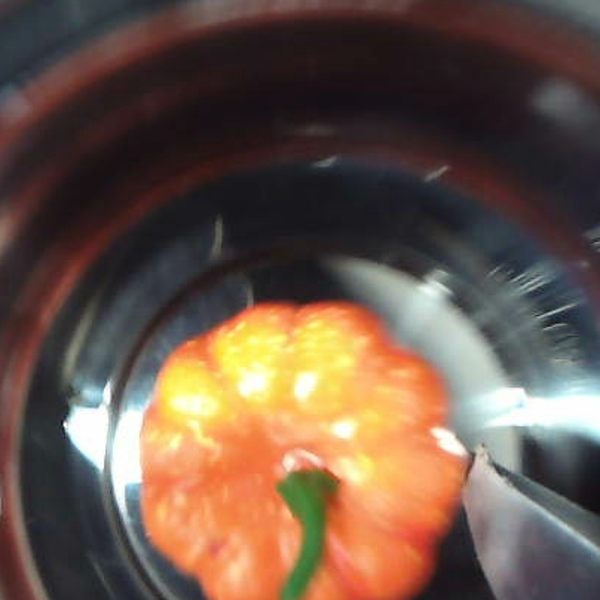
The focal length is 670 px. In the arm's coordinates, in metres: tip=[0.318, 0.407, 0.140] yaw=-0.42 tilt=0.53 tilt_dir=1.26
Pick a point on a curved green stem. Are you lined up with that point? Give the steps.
Curved green stem: pixel (308, 501)
Spot straight below the gripper: (236, 468)
Offset right in the picture ≈ 0.015 m
Offset up in the picture ≈ -0.006 m
Picture right, in the arm's axes = (cos(yaw), sin(yaw)) = (cos(-0.42), sin(-0.42)) = (0.913, -0.408)
Picture up, in the arm's axes = (-sin(yaw), cos(yaw)) = (0.408, 0.913)
Move = offset right × picture right + offset up × picture up = 0.015 × (0.913, -0.408) + (-0.006) × (0.408, 0.913) = (0.011, -0.012) m
New position = tip + move = (0.318, 0.407) + (0.011, -0.012) = (0.329, 0.395) m
Distance to move = √(0.011² + (-0.012)²) = 0.016 m
Lined up (within 0.02 m)? 0.016 < 0.02, so yes
